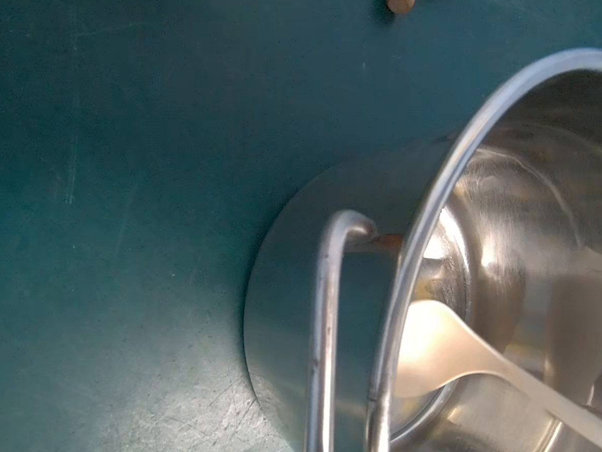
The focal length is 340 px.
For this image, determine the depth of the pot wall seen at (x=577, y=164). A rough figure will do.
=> Estimated at 8 in.
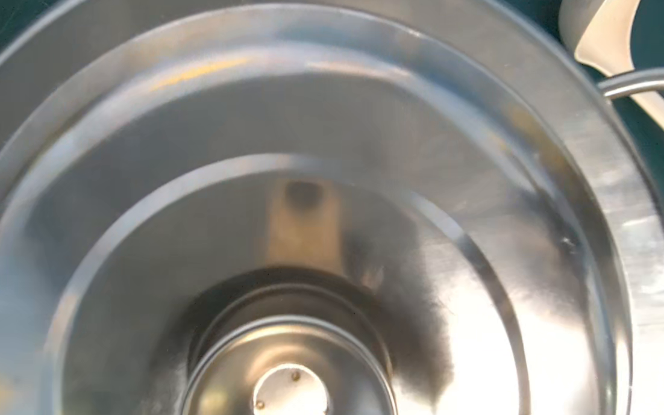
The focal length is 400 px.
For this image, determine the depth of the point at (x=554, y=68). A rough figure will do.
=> Estimated at 5 in.
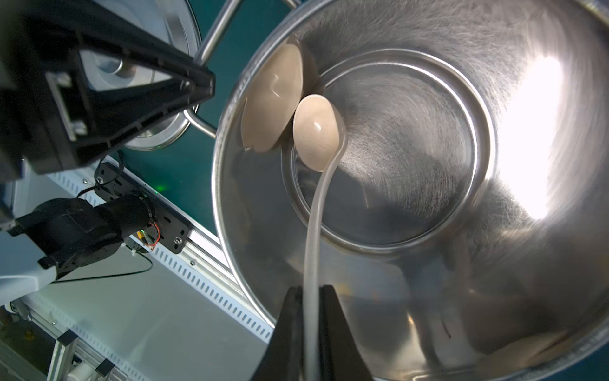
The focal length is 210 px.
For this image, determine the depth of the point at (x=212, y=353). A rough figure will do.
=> Estimated at 18 in.
